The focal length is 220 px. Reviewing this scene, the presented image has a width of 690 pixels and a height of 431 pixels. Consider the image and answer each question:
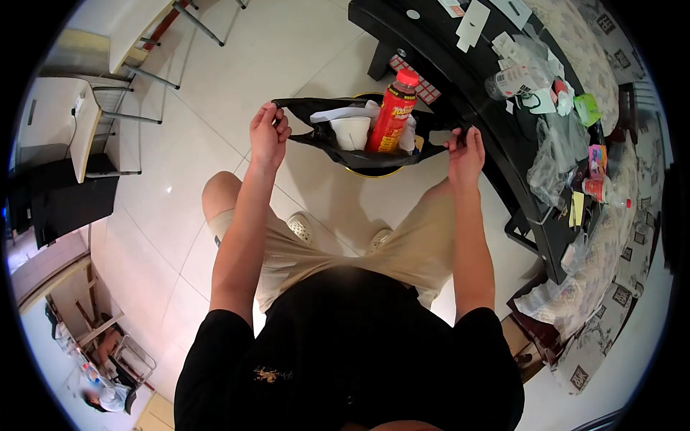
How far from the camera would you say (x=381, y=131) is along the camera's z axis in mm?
425

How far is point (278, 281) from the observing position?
1.623 ft

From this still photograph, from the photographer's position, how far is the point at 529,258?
3.207ft

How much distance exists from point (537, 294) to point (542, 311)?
0.369ft

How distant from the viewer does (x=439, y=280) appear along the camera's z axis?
0.490 metres

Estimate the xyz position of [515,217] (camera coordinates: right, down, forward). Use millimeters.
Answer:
(830, -22, 805)

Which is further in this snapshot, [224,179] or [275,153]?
[224,179]

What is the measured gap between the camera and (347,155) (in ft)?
1.590

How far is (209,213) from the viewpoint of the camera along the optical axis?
1.505ft

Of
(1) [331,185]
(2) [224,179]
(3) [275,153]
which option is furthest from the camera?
(1) [331,185]

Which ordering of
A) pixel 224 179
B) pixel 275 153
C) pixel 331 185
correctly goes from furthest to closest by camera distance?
1. pixel 331 185
2. pixel 224 179
3. pixel 275 153

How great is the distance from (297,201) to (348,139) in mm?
481

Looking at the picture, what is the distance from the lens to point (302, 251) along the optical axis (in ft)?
1.736

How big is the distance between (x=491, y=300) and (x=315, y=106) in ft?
1.795

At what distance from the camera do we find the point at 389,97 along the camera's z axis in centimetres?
35.6

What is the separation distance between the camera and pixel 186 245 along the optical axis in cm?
97.0

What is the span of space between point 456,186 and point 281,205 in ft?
2.273

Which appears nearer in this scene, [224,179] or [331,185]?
[224,179]

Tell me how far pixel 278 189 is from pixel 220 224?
0.446 metres

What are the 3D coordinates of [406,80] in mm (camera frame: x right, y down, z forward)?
(116, -252, 322)

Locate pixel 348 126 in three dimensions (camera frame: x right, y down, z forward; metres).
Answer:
(0.016, -0.206, 0.443)

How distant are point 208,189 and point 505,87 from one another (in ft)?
2.343
